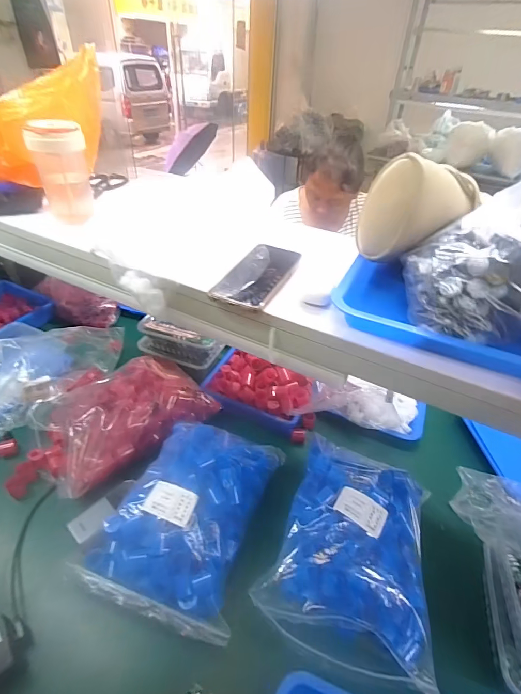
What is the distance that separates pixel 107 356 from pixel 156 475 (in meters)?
0.415

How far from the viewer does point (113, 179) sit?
2.615 feet

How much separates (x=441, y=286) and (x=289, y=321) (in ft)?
0.565

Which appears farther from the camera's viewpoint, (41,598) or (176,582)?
(41,598)

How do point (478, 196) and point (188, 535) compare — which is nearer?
point (478, 196)

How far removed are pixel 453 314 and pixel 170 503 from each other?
18.88 inches

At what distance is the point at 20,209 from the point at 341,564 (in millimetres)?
815

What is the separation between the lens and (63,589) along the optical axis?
23.71 inches

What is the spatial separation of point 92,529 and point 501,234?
72.5 centimetres

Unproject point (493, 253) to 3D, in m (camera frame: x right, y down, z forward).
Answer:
(0.238, -0.096, 0.369)

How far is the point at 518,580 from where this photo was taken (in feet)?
1.783

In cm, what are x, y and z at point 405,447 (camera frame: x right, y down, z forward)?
(33.7, 23.4, 83.9)

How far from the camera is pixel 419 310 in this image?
399mm

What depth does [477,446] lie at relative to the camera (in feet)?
2.655

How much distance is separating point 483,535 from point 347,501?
29.4cm

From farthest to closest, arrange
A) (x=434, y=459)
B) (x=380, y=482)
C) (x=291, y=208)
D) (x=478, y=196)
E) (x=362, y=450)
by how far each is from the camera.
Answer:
(x=291, y=208) → (x=362, y=450) → (x=434, y=459) → (x=380, y=482) → (x=478, y=196)

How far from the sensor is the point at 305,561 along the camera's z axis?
0.584 meters

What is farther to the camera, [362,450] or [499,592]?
[362,450]

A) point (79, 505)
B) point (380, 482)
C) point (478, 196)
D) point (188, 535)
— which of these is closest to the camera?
point (478, 196)

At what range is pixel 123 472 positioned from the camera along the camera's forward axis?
736mm

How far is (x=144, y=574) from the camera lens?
0.541 m

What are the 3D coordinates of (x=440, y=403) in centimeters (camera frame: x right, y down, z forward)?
(20.8, 6.5, 41.8)

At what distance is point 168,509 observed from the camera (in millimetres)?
561
